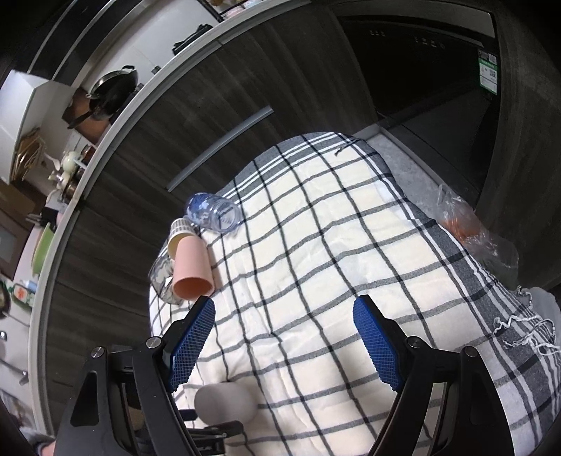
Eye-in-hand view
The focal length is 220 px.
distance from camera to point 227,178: 95 cm
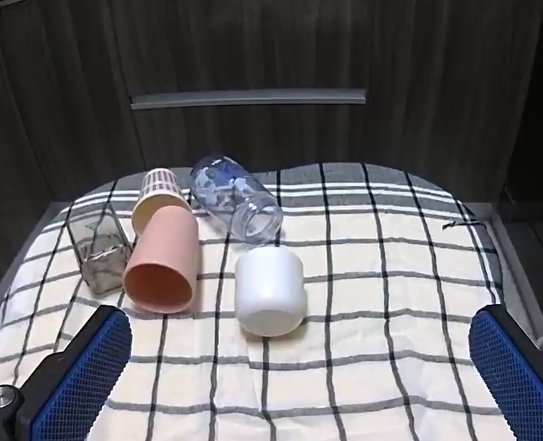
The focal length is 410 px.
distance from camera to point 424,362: 35 cm
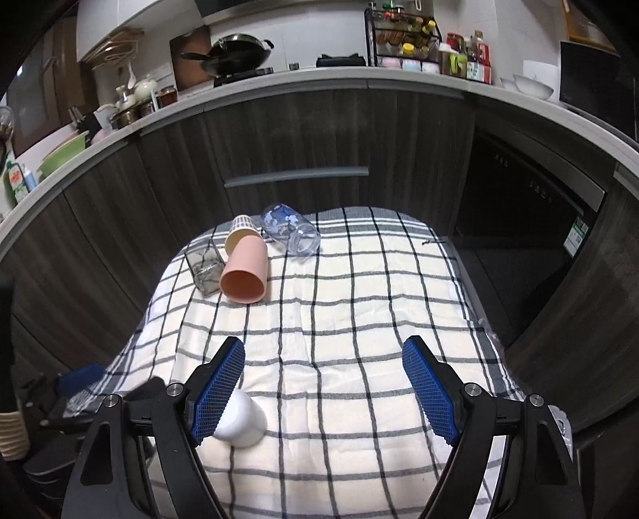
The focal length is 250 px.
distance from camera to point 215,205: 100 cm
